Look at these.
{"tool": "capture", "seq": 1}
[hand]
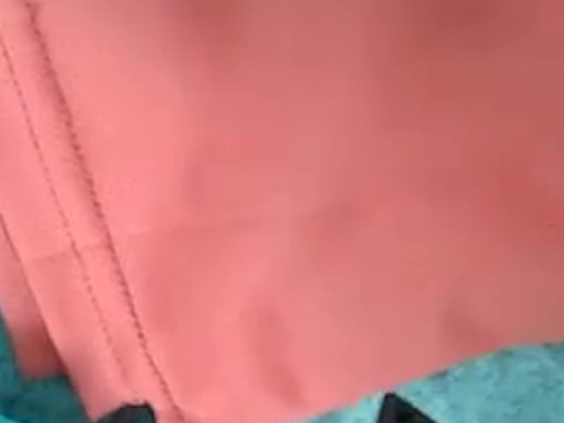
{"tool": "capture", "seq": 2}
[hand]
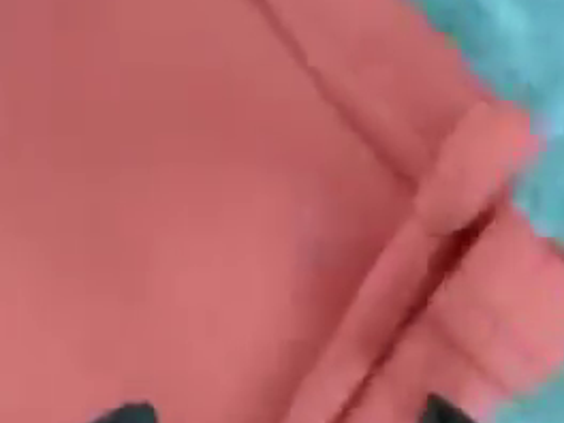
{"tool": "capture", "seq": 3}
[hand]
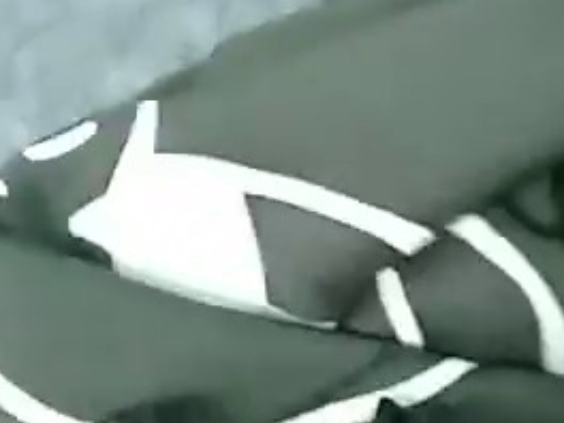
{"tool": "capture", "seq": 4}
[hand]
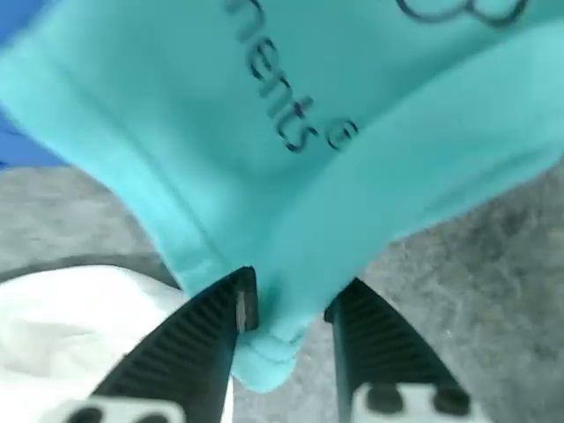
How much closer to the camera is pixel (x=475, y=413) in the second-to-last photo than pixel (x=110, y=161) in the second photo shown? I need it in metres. 0.05 m
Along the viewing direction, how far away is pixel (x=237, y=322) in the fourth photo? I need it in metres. approximately 0.12 m
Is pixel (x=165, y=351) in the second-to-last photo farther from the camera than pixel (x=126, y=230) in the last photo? no
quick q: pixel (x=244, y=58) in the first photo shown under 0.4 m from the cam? yes
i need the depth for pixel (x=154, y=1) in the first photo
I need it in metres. approximately 0.18 m
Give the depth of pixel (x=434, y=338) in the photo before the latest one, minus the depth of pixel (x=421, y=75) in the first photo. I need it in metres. -0.05 m
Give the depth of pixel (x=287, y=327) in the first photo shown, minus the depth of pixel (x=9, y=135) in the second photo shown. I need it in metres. 0.03 m
